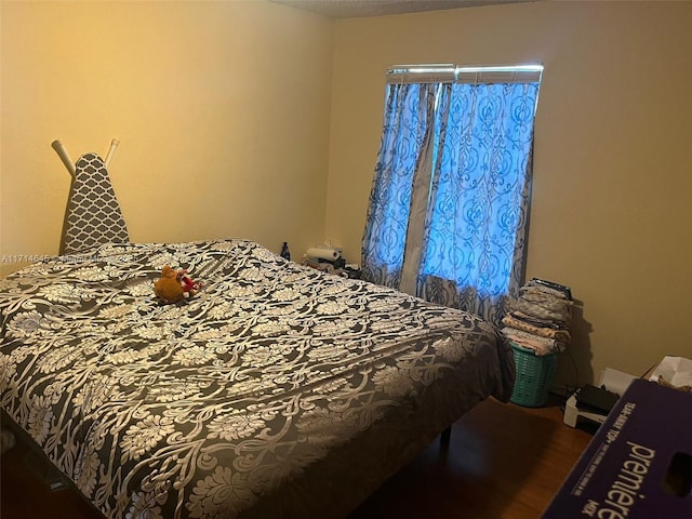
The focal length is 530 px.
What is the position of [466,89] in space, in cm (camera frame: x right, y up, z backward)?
(80, 114, -352)

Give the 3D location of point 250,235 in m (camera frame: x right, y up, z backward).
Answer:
(-0.69, 0.17, -3.79)

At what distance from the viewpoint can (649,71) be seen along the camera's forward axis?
2.84m

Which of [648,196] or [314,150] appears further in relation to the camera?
[314,150]

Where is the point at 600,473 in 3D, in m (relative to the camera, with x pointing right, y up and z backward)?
(0.41, -0.35, -0.85)

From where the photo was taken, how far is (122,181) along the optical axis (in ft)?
9.68

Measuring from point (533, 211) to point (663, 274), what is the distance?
801 mm

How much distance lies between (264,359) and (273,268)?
122 centimetres

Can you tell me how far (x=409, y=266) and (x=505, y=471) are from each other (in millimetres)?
1704

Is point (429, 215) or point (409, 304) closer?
point (409, 304)

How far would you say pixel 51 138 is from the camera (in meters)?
2.62

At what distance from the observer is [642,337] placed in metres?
3.01

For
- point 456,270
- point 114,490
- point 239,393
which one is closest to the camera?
point 114,490

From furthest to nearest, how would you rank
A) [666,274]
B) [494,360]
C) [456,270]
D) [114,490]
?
[456,270] > [666,274] > [494,360] > [114,490]

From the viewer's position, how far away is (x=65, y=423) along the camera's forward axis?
67.2 inches

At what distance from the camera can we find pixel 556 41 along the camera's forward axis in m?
3.10

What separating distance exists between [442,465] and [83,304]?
1.80 m

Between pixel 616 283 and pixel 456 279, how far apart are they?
101cm

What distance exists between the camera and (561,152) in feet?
10.4

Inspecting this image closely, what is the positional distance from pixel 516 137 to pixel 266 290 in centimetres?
184

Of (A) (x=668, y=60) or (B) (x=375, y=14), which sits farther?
(B) (x=375, y=14)

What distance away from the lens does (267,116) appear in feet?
12.2

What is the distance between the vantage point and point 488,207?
11.3 ft
